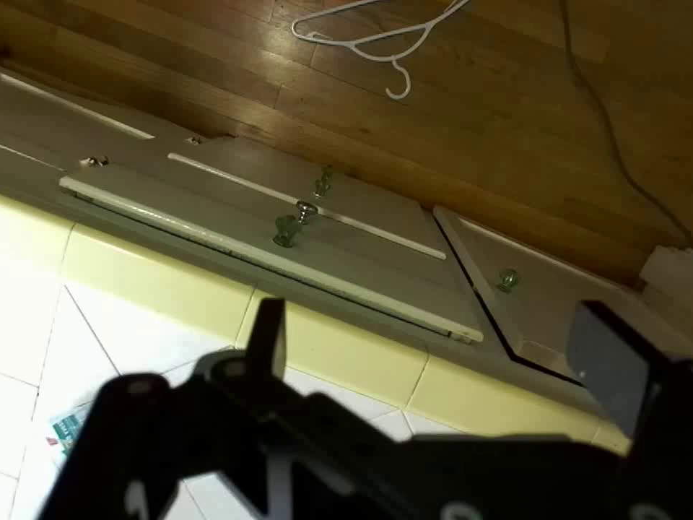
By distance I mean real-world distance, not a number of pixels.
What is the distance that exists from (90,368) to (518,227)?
112.0 centimetres

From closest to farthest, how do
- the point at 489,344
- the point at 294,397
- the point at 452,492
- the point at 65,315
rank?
the point at 452,492 < the point at 294,397 < the point at 65,315 < the point at 489,344

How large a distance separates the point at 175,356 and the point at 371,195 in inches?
30.28

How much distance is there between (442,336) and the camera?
53.5cm

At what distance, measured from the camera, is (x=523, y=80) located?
48.98 inches

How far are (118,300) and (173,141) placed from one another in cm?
56.8

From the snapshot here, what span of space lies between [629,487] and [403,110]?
49.80 inches

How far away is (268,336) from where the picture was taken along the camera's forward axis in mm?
131

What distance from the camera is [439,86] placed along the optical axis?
1.25m

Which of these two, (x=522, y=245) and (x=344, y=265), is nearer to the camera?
(x=344, y=265)

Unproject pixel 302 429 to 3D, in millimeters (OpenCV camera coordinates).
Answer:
(-7, 28, 89)

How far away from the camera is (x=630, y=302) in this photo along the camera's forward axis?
118.8 cm

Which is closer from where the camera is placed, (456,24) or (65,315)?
(65,315)

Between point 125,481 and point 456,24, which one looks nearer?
point 125,481

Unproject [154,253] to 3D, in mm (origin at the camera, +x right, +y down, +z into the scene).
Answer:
(-157, -5, 425)

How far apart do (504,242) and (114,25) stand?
1.06m

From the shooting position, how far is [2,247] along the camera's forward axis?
0.42m

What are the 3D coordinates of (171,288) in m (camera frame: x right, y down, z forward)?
(-0.144, 0.023, 0.429)

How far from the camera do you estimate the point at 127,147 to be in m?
0.76

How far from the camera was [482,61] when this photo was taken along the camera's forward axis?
123.6 cm

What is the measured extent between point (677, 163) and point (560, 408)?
1.09 m

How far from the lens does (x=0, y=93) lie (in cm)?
79.0

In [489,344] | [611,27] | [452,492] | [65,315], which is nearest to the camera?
[452,492]
